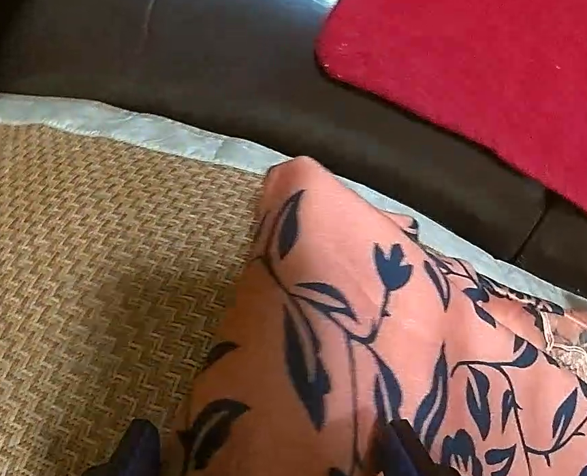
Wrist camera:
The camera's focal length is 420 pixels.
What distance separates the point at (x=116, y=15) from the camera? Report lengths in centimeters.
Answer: About 26.8 cm.
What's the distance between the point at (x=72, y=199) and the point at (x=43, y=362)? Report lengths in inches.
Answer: About 4.0 in.
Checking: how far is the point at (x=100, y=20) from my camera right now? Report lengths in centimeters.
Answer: About 26.9 cm.
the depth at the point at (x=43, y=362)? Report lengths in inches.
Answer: About 5.9 in.
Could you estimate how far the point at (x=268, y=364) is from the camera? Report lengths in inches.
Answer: About 4.2 in.
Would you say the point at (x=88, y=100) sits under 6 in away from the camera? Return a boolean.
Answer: False
